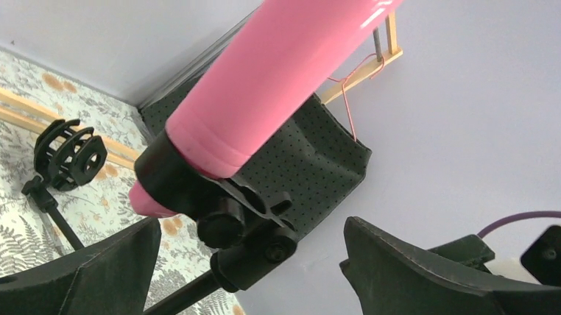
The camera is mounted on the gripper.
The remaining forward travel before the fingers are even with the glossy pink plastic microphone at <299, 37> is 1.4 centimetres.
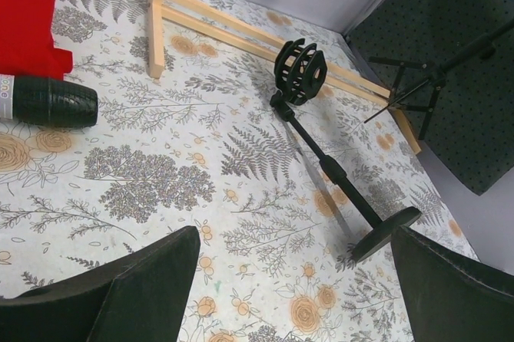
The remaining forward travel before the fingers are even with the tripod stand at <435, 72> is 31.7 centimetres.
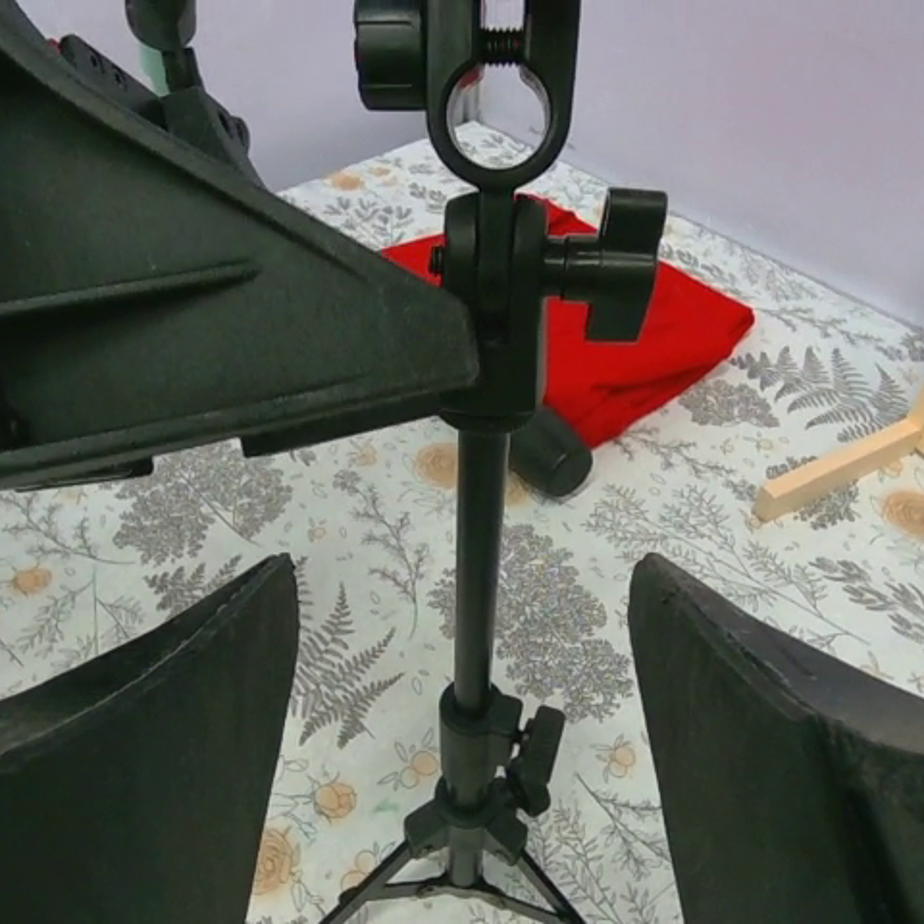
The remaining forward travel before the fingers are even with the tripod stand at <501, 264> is 3.0 centimetres.
